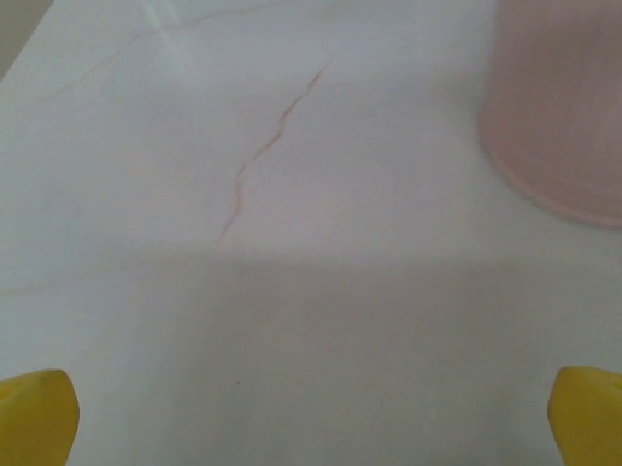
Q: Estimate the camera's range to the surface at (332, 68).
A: 22.1 centimeters
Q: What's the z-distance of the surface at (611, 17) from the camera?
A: 10.2 centimeters
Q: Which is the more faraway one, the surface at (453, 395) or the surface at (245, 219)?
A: the surface at (245, 219)
